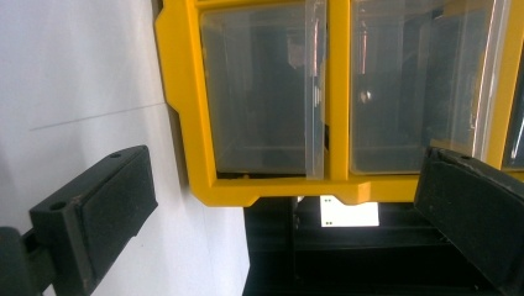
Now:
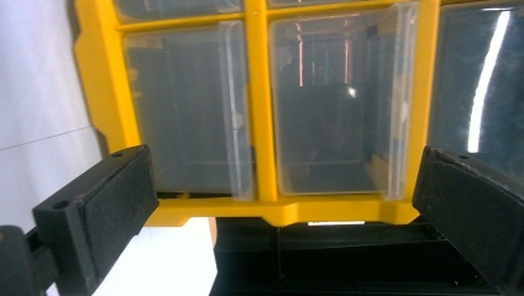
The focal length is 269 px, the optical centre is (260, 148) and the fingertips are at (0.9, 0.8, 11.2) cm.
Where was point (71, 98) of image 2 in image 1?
[151, 73]
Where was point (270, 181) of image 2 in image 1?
[343, 160]
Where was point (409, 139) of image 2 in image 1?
[493, 117]
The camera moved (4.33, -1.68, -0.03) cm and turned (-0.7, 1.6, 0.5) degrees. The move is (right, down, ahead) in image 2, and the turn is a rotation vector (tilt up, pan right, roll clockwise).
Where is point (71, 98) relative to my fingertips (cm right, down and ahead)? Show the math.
Match in image 1: (151, 73)
Lens distortion: small
Without the rotation = (151, 73) rotated by (0.7, -1.6, -0.5) degrees = (141, 70)
Parallax in x = 141 - 71 = 70 px
Pixels from centre = 141 - 260 = -119 px
Depth = (focal length · move right - pixels from centre · move ahead) / parallax = (269 · 4.33 - (-119) · (-0.03)) / 70 = (1164.77 - 3.57) / 70 = 1161.2 / 70 = 16.6 cm
Right of the camera ≈ -11.8 cm
Down from the camera ≈ -3.2 cm
From the fingertips = (right, down, depth) - fingertips = (-11.8, -3.2, 16.6) - (0.9, 0.8, 11.2) = (-12.7, -4.0, 5.4) cm
Between the fingers? no
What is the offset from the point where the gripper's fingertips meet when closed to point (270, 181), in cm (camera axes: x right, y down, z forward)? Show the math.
Match in image 1: (343, 160)
Lens distortion: small
Without the rotation = (343, 160) rotated by (0.7, -1.6, -0.5) degrees = (335, 156)
Parallax in x = 335 - 270 = 65 px
Pixels from centre = 335 - 260 = 75 px
Depth = (focal length · move right - pixels from centre · move ahead) / parallax = (269 · 4.33 - 75 · (-0.03)) / 65 = (1164.77 - (-2.25)) / 65 = 1167.02 / 65 = 18.0 cm
Right of the camera = (x - centre x) · depth / focal length = (270 - 260) · 18.0 / 269 = 0.7 cm
Down from the camera = (y - centre y) · depth / focal length = (181 - 148) · 18.0 / 269 = 2.2 cm
From the fingertips = (right, down, depth) - fingertips = (0.7, 2.2, 18.0) - (0.9, 0.8, 11.2) = (-0.2, 1.4, 6.8) cm
Between the fingers? no
